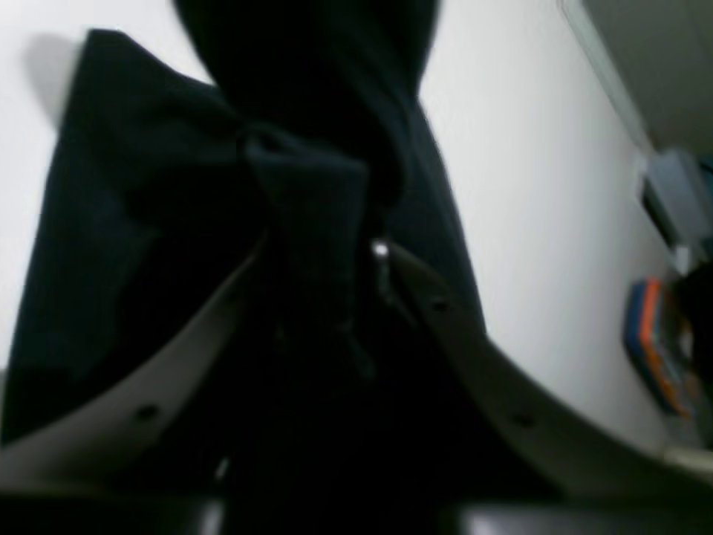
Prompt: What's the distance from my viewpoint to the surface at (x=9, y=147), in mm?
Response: Roughly 140 mm.

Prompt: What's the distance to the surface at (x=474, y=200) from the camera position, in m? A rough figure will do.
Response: Roughly 0.34 m.

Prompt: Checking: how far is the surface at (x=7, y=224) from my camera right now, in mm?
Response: Roughly 139 mm.

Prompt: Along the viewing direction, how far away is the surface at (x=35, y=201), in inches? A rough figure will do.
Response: Roughly 6 in.

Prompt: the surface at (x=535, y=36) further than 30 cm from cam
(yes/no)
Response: Yes.

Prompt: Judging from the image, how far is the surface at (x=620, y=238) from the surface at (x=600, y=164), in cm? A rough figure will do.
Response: Roughly 11 cm.

